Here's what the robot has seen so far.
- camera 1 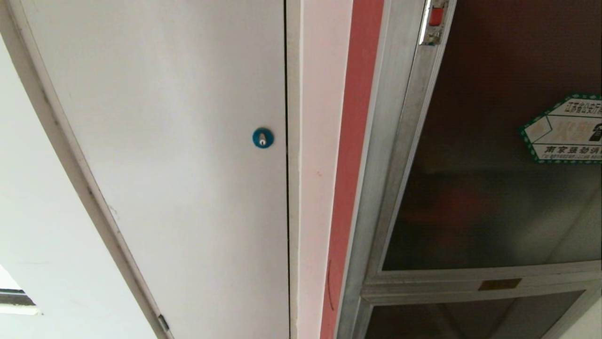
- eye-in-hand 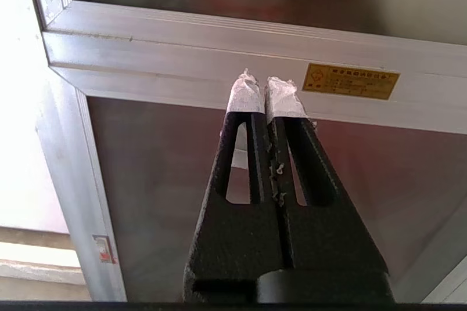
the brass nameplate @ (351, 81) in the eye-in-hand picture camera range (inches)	14.6
